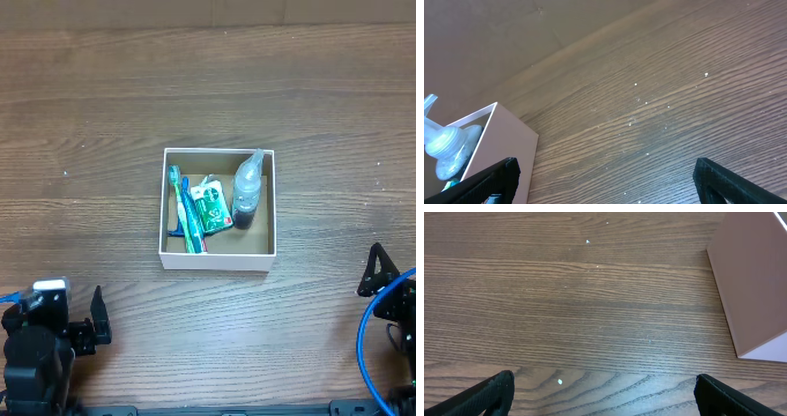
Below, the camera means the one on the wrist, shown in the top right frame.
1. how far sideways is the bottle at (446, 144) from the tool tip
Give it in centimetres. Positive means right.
-19.8
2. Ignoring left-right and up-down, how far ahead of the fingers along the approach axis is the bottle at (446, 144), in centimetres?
11.3
